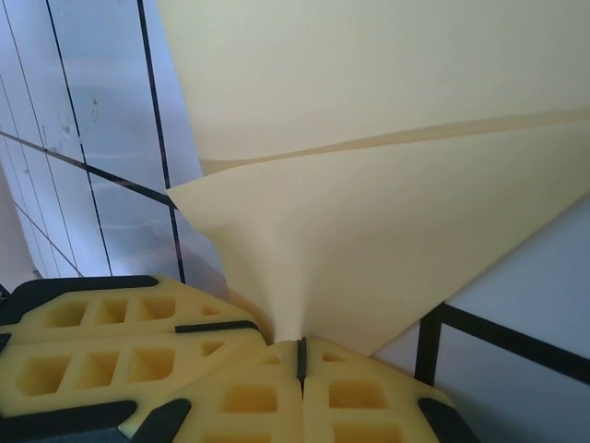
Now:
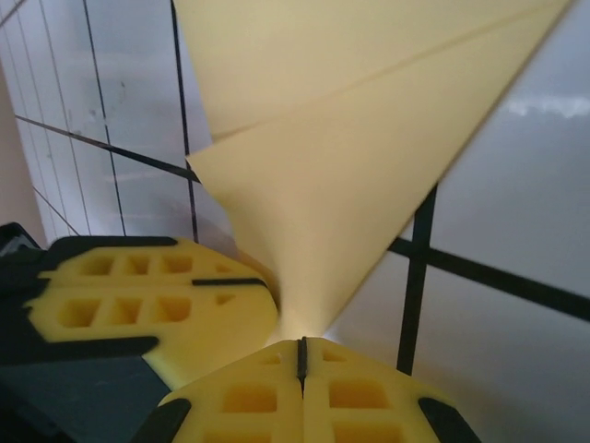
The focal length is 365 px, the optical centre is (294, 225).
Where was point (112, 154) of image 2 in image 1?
[89, 174]
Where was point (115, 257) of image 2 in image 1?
[88, 302]
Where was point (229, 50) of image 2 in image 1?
[205, 70]
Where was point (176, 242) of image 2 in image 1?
[157, 281]
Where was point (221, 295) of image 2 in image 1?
[208, 343]
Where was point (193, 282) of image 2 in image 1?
[176, 329]
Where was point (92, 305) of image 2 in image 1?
[60, 365]
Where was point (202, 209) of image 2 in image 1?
[186, 238]
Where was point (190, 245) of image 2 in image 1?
[172, 284]
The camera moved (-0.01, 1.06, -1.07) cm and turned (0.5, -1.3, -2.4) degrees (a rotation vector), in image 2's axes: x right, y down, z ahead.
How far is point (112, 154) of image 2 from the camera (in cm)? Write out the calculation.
Match in image 1: (89, 174)
Lens distortion: small
Corrected for the turn = (89, 174) rotated by (-0.5, 1.3, 2.4) degrees = (102, 170)
Shift in y = 170 − 154 = 16 px
Pixels from centre = 170 − 225 = -55 px
Depth = (focal length × move down − pixels from centre × move ahead) / shift = (365 × 1.06 − (-55) × (-1.07)) / 16 = (386.9 − 58.85) / 16 = 328.05 / 16 = 20.5 cm
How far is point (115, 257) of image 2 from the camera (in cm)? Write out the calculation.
Match in image 1: (88, 302)
Lens distortion: small
Corrected for the turn = (88, 302) rotated by (-0.5, 1.3, 2.4) degrees = (95, 296)
Shift in y = 296 − 257 = 39 px
Pixels from centre = 296 − 225 = 71 px
Depth = (focal length × move down − pixels from centre × move ahead) / shift = (365 × 1.06 − 71 × (-1.07)) / 39 = (386.9 − (-75.97)) / 39 = 462.87 / 39 = 11.9 cm
